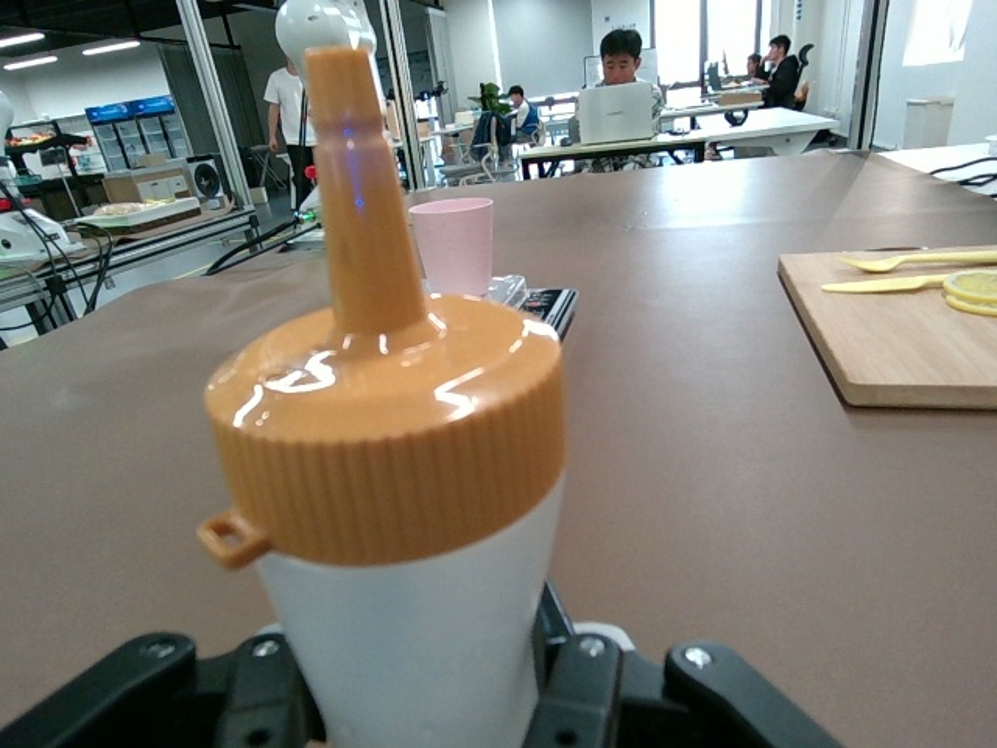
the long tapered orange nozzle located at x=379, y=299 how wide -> 11 millimeters.
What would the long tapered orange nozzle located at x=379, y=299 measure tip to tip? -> 39 millimeters.
